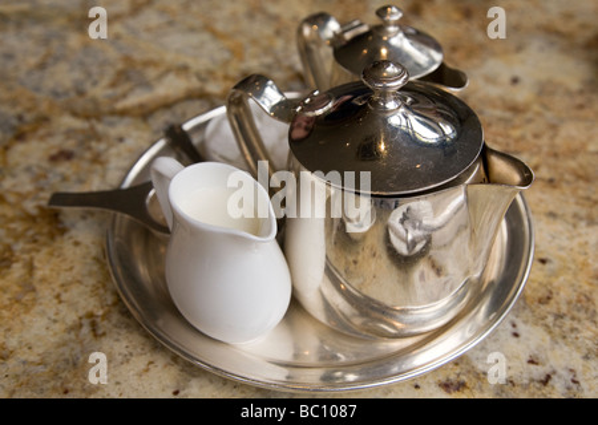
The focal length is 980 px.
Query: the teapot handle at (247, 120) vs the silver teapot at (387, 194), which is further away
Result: The farther one is the teapot handle.
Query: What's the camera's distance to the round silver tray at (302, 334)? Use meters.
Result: It's about 0.552 meters away.
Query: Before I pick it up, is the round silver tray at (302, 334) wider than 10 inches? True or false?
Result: False
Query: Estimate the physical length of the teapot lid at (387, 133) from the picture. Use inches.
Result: It's 3.9 inches long.
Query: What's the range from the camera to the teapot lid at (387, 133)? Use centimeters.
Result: Looks like 49.4 centimeters.
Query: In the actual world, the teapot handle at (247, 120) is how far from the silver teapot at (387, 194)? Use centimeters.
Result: Roughly 11.9 centimeters in a straight line.
